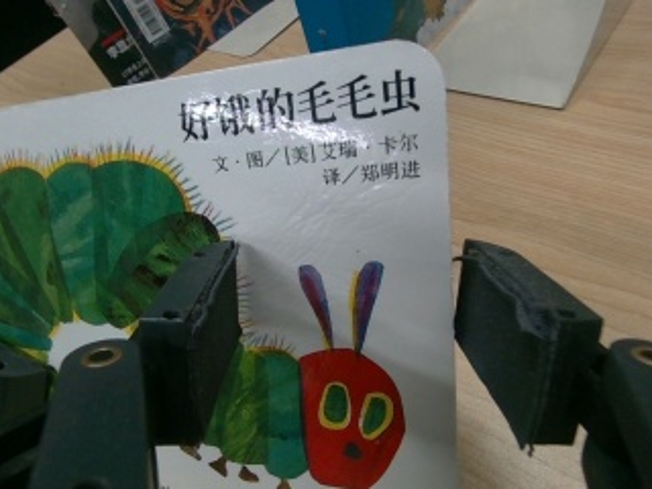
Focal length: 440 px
Query: Check if the spot at pixel (288, 219) is closer to camera than the spot at pixel (640, 31). Format: JSON
Result: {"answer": true}
Query: Estimate the camera's range to the spot at pixel (151, 216). Report lengths in cm. Format: JSON
Result: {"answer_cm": 9.6}
Query: distance from camera to the spot at pixel (553, 188), in cm? Format: JSON
Result: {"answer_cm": 18.8}
Query: What is the distance between the camera and the spot at pixel (143, 339), in cm? Format: JSON
Result: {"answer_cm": 6.3}
Query: What distance is the spot at pixel (490, 131) from the camera at, in cm? Format: JSON
Result: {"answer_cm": 21.7}
Query: What's the distance to the spot at pixel (253, 392) from the camera position, in cm? Format: JSON
Result: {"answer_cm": 10.3}
